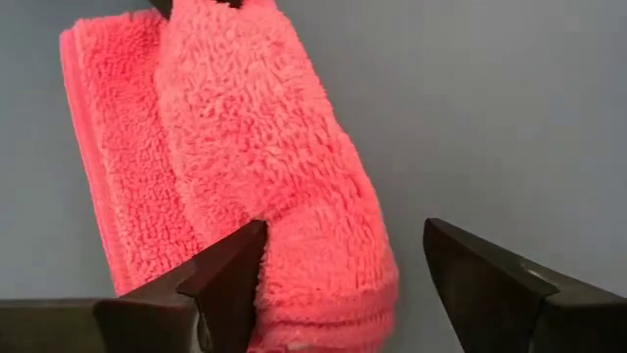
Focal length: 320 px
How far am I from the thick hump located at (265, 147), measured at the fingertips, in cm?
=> 4.0 centimeters, roughly.
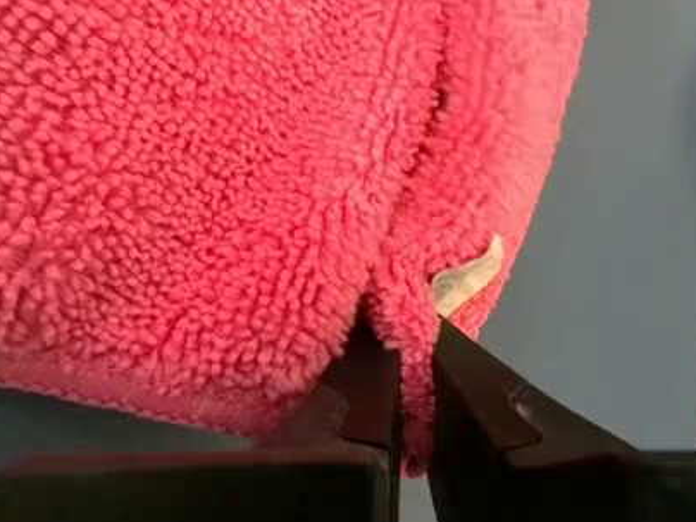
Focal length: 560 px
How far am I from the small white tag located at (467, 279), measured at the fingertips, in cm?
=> 1.7 centimeters, roughly.
